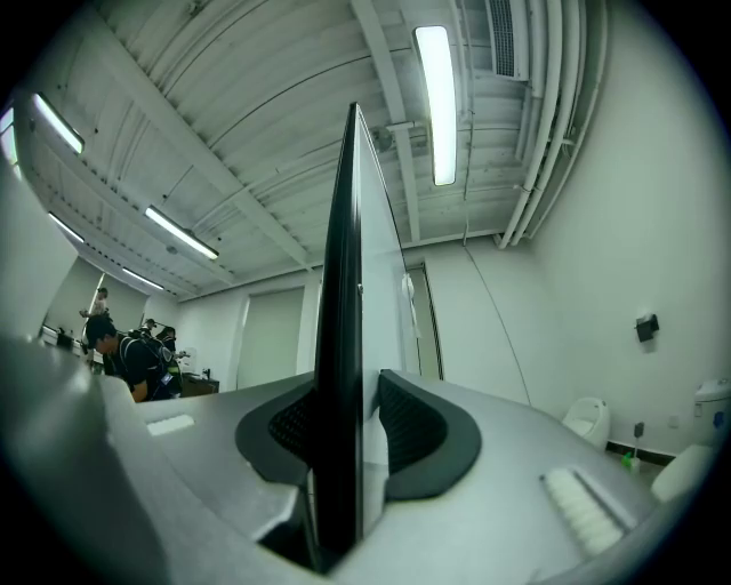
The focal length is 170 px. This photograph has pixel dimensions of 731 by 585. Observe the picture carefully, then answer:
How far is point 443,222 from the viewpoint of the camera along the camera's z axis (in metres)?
1.889

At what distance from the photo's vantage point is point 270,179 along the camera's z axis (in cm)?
134.4

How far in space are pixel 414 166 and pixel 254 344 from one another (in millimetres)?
3215

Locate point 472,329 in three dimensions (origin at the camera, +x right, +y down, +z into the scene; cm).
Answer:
(109.8, 42.3, 154.2)

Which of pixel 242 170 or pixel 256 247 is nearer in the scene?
pixel 242 170

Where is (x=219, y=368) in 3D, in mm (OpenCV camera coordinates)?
(-2477, 1394, 2294)

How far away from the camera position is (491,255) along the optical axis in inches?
69.73

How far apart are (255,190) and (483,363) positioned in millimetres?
2811

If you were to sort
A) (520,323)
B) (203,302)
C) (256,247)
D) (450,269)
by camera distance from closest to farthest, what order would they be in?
(520,323)
(450,269)
(256,247)
(203,302)

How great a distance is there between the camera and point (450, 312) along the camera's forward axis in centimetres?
169.5

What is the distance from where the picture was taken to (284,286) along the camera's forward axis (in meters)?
2.661

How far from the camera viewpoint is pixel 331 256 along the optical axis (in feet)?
0.321

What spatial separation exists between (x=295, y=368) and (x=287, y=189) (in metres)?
2.143

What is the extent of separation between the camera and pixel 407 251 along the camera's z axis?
2194mm

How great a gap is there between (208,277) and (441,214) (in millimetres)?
4306

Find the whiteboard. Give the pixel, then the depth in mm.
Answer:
(339, 342), 81 mm

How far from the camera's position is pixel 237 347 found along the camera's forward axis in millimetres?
2468

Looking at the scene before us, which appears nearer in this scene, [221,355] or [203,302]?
[221,355]
